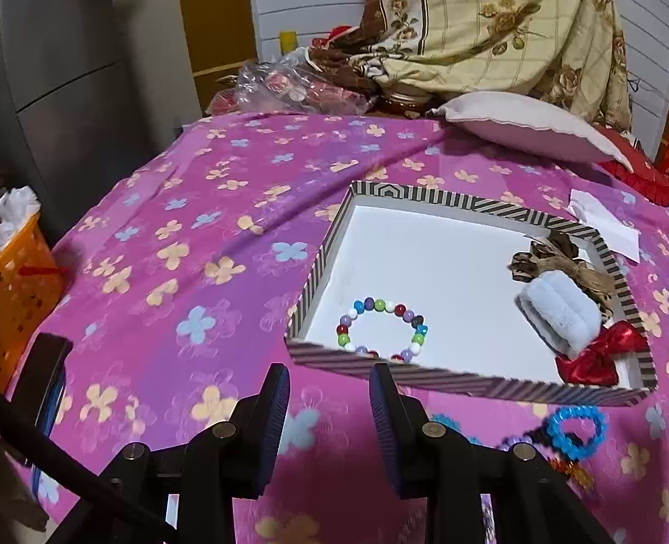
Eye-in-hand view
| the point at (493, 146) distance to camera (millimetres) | 532 |
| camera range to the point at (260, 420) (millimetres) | 80 |
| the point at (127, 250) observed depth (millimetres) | 358 |
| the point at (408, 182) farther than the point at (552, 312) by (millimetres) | 213 |
